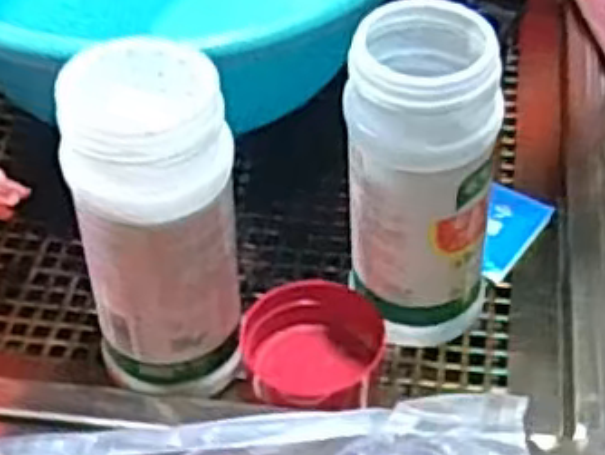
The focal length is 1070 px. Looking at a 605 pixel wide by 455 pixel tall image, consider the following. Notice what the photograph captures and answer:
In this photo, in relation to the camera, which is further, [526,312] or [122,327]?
[526,312]

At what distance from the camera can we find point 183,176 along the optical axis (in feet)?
1.335

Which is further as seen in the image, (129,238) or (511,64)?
(511,64)

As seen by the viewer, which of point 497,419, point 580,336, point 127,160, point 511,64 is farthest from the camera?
point 511,64

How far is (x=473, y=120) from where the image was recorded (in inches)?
16.59

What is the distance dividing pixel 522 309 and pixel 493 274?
0.082ft

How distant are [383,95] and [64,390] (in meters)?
0.192

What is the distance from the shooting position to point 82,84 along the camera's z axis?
403mm

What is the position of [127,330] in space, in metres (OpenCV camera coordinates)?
(-0.073, 0.044, 0.460)

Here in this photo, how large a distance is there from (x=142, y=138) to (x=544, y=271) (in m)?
0.243

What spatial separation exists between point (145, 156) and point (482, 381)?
0.201 metres

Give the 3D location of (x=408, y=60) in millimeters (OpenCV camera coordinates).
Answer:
(45, -70, 454)

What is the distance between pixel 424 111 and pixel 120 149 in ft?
0.387

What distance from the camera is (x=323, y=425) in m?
0.443

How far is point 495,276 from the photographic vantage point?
53.8cm

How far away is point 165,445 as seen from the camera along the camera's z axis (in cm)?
44.1

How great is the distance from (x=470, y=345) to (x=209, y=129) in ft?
0.599

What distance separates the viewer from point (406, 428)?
43.9 centimetres

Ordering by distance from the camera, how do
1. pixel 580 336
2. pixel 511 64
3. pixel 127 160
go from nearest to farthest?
1. pixel 127 160
2. pixel 580 336
3. pixel 511 64

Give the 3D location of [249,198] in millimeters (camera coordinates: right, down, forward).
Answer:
(-35, -19, 727)

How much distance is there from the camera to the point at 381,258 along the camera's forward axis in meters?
0.473

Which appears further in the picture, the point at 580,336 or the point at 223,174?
the point at 580,336

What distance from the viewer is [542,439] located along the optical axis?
0.457m
